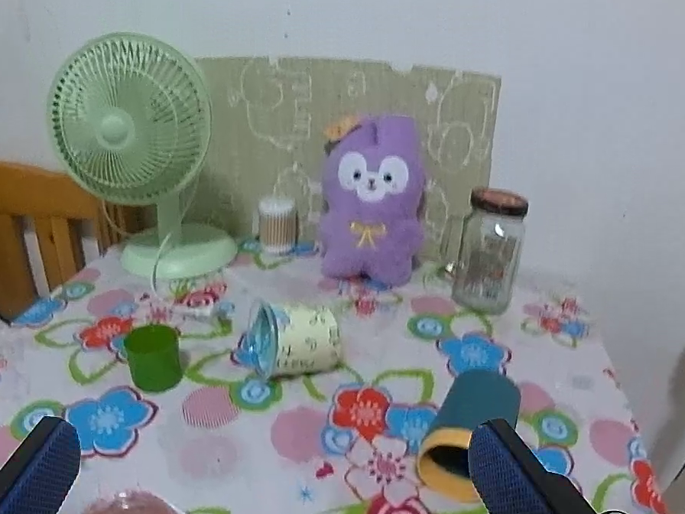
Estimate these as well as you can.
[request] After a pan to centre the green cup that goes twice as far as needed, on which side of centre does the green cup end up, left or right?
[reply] Right.
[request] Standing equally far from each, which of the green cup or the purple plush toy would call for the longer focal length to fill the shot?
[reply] The green cup.
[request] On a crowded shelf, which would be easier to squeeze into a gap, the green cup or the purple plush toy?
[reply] The green cup.
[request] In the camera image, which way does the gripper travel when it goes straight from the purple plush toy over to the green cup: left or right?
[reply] Left.
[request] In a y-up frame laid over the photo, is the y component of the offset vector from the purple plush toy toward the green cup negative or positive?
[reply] Negative.
